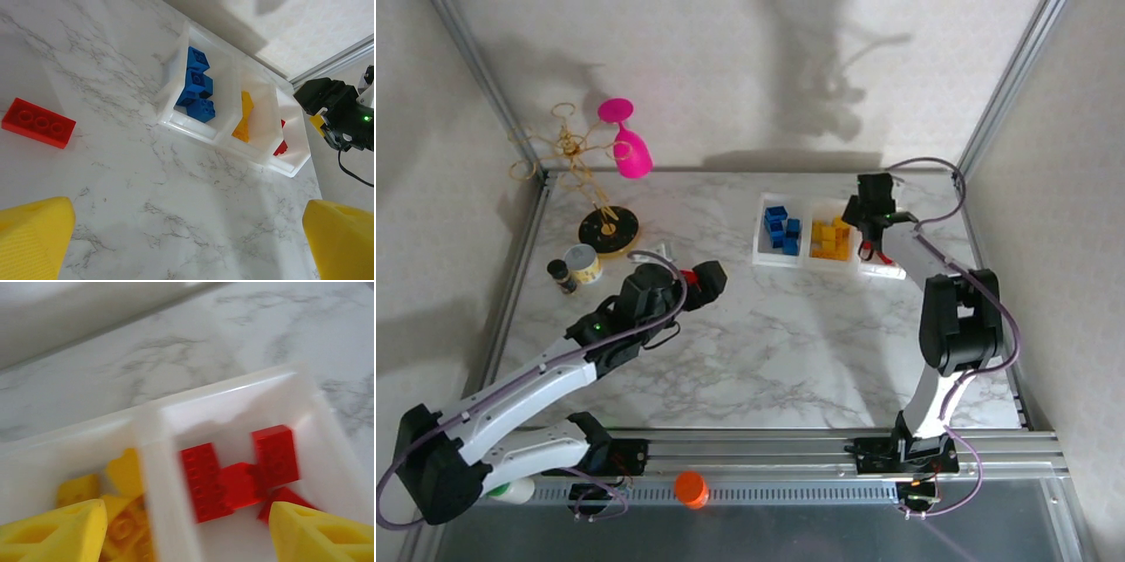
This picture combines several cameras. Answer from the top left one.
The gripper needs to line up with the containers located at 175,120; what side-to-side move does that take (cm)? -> 2.2 left
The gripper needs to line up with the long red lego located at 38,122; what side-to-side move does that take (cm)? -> 16.5 left
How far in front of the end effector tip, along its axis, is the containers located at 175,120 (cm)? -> 24.9
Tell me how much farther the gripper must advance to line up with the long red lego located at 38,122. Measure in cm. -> 15.3
